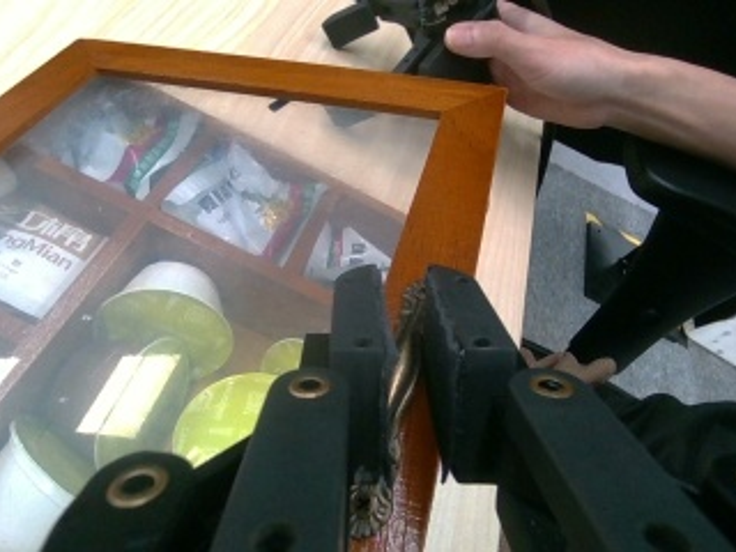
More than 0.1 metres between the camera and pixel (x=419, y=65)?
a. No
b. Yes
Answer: b.
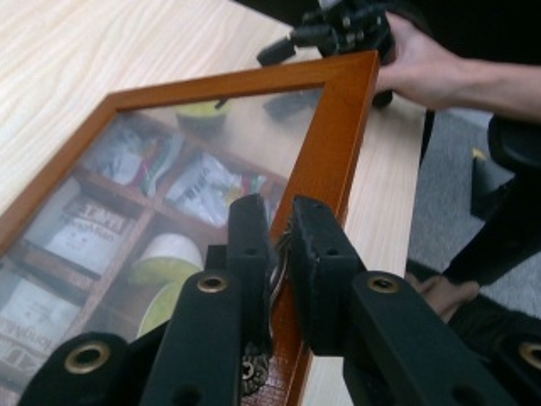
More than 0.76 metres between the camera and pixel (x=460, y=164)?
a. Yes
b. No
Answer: a.
